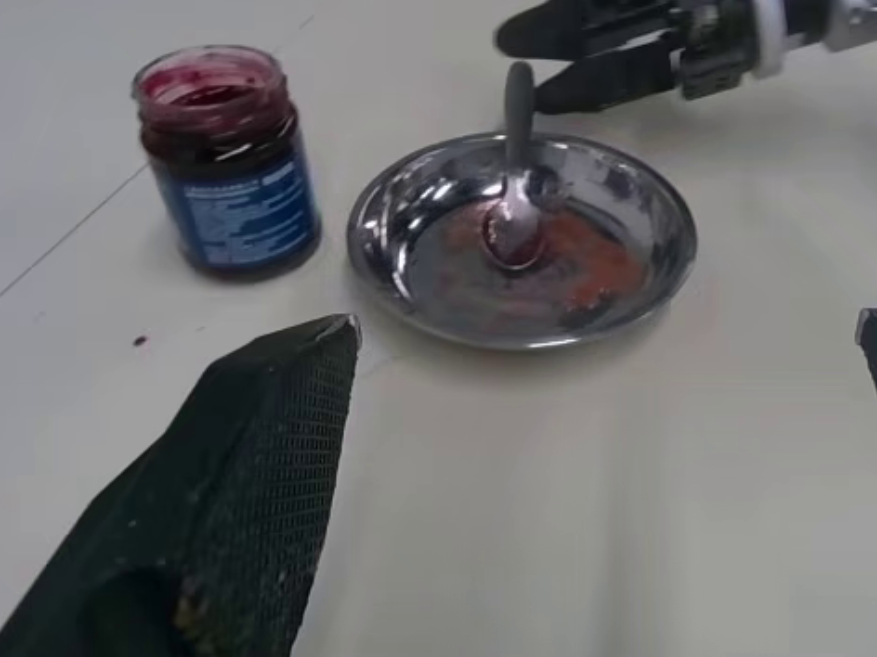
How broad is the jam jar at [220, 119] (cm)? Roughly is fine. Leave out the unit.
5

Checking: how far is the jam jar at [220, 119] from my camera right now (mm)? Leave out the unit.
253

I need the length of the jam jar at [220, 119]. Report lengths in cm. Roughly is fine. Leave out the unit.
9

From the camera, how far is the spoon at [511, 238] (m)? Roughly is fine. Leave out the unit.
0.31

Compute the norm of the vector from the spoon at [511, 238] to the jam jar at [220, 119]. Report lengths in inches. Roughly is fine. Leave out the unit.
5

